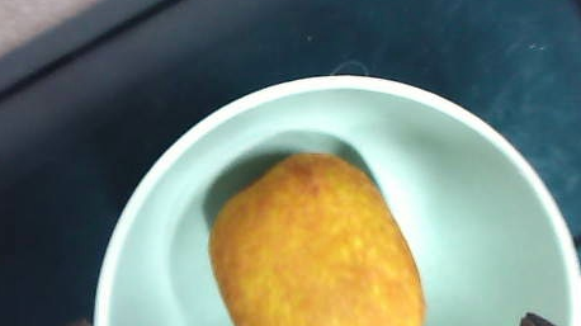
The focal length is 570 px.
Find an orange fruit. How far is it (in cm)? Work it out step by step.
Pixel: (315, 269)
Edge pixels: (232, 319), (404, 238)
Size in the image = √((404 − 232)² + (319 − 238)²) = 190 px
True size ≈ 5.4 cm
Depth = focal length × true size ÷ size in the image = 570 × 5.4 ÷ 190 = 16.2 cm
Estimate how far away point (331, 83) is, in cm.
14.6
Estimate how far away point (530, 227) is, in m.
0.156
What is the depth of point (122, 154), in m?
0.195
